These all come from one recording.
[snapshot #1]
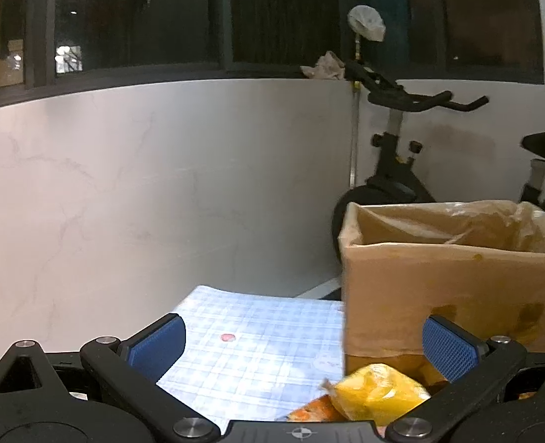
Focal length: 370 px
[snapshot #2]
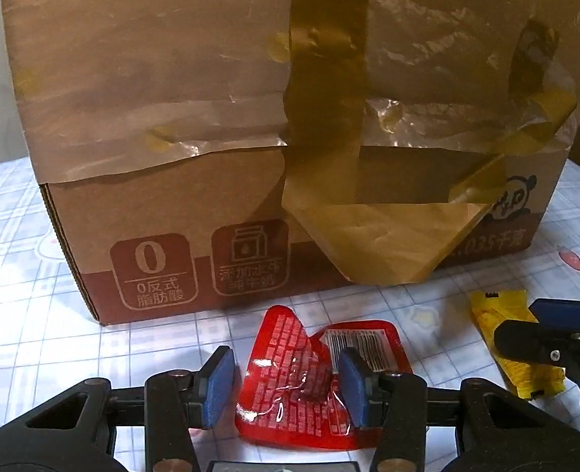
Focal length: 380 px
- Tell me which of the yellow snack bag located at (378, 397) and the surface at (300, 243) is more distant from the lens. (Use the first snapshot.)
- The surface at (300, 243).
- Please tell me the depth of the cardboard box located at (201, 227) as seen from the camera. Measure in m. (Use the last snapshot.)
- ~0.15m.
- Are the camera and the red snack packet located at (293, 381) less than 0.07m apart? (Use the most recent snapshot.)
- No.
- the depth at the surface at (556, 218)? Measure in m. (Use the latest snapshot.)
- ~0.29m.
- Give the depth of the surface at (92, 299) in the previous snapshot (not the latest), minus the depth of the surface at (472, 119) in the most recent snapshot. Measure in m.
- 0.93m.
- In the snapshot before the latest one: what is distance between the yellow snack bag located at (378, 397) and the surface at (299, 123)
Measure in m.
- ~1.33m.
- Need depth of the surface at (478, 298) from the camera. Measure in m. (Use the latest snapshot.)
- ~0.20m.
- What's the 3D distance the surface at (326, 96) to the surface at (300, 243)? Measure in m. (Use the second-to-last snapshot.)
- ~0.67m.
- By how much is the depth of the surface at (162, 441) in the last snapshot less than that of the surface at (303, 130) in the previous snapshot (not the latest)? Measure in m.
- 1.46m.
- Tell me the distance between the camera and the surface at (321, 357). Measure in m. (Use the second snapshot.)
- ~0.15m.
